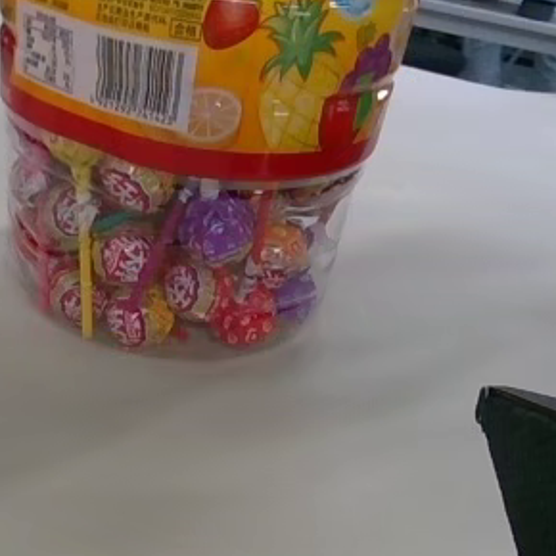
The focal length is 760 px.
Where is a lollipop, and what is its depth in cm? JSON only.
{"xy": [137, 186], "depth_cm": 24.8}
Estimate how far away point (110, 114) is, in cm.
23.6
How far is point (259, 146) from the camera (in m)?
0.234
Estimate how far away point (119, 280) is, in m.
0.268
